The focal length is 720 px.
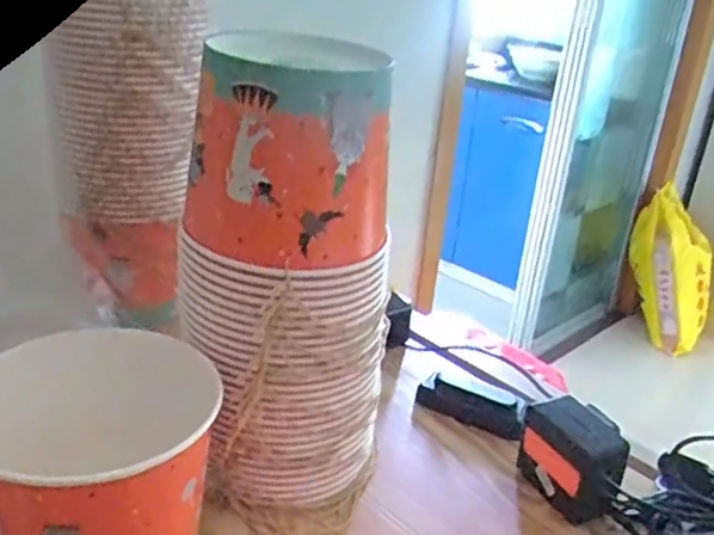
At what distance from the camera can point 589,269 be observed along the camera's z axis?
8.176ft

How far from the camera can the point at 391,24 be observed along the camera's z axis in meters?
1.37

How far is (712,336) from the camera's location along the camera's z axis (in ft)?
8.39

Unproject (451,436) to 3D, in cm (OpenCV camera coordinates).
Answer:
(8.9, 15.9, 67.9)

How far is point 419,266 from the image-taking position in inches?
68.76

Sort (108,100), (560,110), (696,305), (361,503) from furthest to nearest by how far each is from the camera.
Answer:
(696,305)
(560,110)
(108,100)
(361,503)

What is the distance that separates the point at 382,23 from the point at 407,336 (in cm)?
79.9

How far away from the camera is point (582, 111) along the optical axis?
7.775ft

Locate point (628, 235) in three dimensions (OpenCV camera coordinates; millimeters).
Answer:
(955, -111, 2530)

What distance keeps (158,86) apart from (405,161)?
0.96 m

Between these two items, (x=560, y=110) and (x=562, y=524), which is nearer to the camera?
(x=562, y=524)

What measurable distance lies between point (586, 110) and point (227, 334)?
2.13 meters

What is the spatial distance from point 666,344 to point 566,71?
1.07 metres

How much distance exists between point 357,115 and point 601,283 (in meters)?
2.25

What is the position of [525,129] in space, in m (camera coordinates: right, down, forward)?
(0.556, -0.454, 2.369)

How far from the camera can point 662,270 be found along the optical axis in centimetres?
248.2

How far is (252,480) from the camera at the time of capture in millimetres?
555

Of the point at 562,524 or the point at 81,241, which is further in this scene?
the point at 81,241

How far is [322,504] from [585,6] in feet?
6.57

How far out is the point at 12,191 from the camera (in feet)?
2.54

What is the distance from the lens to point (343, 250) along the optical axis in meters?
0.50

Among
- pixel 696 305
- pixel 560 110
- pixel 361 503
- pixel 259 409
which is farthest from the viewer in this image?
pixel 696 305

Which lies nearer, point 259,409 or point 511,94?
point 259,409
